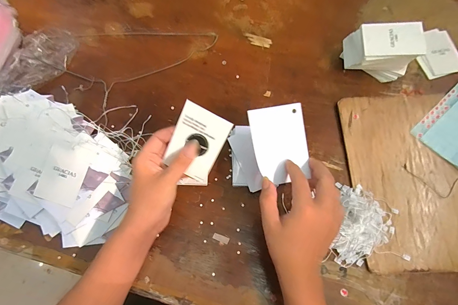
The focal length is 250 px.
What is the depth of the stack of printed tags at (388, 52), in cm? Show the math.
Edge pixels: (340, 53), (425, 53)
Actual size ≈ 14.2 cm
Apparent size = 425 − 340 = 85 px
Depth = focal length × actual size / apparent size = 250 × 14.2 / 85 = 41.8 cm
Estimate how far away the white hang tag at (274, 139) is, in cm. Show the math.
Edge pixels: (273, 106), (285, 183)
Actual size ≈ 10.1 cm
Apparent size = √((285 − 273)² + (183 − 106)²) = 78 px
Depth = focal length × actual size / apparent size = 250 × 10.1 / 78 = 32.4 cm
